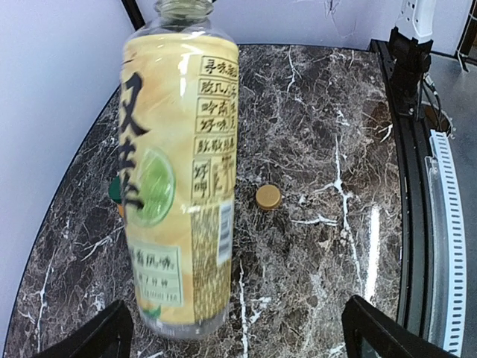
- the tan-brown cap seen at x=269, y=197 width, estimated: 39 mm
- straight-line distance the slim yellow bottle seen at x=179, y=104 to the tan-brown cap seen at x=269, y=197: 306 mm
- nearest to cam (the white perforated rail seen at x=440, y=142|the slim yellow bottle seen at x=179, y=104): the slim yellow bottle
